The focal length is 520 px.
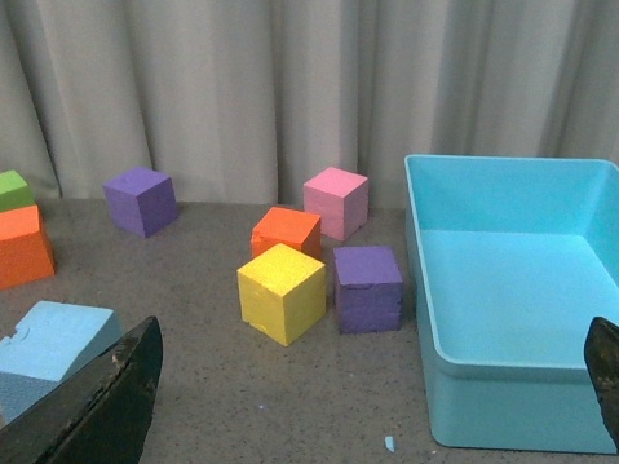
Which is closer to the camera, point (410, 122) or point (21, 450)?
point (21, 450)

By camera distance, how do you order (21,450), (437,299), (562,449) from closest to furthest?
(21,450)
(562,449)
(437,299)

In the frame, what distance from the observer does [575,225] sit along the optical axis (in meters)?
0.63

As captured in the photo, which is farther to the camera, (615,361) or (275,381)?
(275,381)

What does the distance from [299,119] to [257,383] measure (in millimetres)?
366

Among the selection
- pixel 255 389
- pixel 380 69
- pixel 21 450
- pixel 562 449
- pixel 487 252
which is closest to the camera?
pixel 21 450

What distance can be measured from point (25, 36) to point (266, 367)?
1.658ft

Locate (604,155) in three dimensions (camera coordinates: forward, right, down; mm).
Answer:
(678, 398, -103)

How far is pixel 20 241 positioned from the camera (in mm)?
543

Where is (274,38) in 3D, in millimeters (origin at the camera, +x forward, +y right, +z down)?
(628, -43, -240)

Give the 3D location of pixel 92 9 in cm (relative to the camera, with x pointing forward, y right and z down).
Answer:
(57.0, -24.3, -24.9)

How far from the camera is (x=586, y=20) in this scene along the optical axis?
1.973ft

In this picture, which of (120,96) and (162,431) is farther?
(120,96)

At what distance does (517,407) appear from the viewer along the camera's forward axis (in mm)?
351

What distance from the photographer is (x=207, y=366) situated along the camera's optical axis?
46.4cm

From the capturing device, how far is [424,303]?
39.4 cm

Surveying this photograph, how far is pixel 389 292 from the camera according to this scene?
469mm

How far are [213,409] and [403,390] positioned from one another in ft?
0.52

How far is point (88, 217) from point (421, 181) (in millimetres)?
437

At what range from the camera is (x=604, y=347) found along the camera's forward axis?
9.2cm

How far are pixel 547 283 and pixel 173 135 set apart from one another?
1.628ft

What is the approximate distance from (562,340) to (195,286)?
14.68 inches

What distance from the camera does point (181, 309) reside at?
1.736 feet
